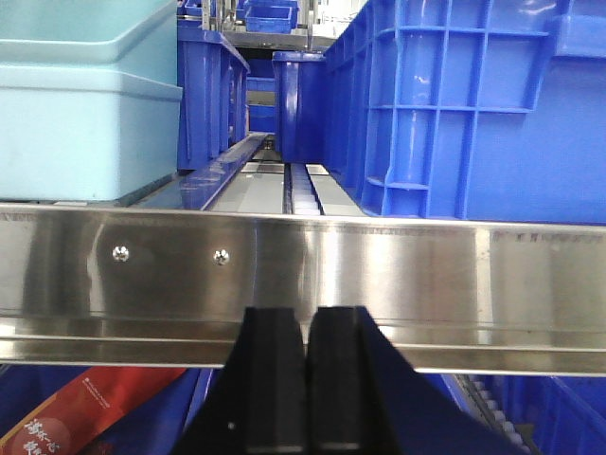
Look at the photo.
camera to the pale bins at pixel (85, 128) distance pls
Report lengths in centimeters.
34.8cm.
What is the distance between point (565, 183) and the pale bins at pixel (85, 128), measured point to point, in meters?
0.347m.
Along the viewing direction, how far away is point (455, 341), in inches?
11.1in.
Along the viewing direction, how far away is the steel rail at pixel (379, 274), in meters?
0.274m.
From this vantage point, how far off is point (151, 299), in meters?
0.272m.
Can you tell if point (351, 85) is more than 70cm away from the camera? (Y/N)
N.
